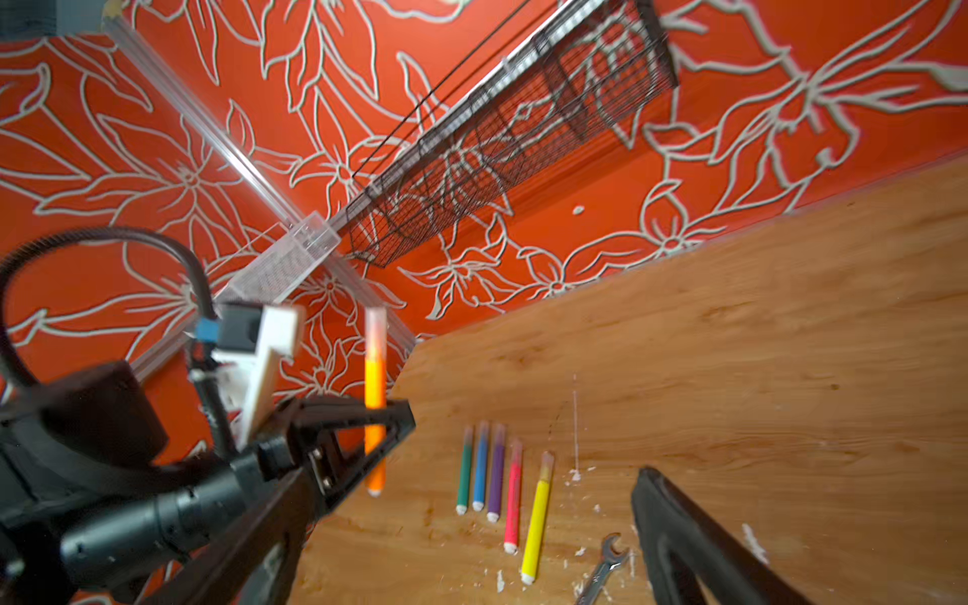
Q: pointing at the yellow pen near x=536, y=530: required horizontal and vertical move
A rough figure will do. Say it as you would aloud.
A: right three inches and down thirteen inches
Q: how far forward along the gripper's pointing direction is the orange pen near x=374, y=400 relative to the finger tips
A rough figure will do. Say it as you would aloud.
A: five inches
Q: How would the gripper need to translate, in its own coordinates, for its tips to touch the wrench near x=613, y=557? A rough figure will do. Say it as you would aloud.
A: right six inches, down eleven inches and forward five inches
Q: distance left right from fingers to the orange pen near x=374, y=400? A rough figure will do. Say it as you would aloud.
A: left three inches
